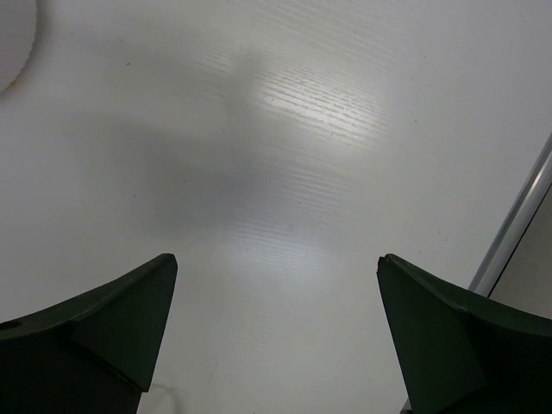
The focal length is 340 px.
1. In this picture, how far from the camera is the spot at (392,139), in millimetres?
265 millimetres
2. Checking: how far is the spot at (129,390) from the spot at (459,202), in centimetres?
28.1 centimetres
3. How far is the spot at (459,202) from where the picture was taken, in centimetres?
29.0 centimetres
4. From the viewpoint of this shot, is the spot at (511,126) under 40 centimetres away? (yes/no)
yes
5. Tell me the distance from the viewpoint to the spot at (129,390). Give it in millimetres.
103 millimetres
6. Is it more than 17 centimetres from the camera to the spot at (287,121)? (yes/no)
yes
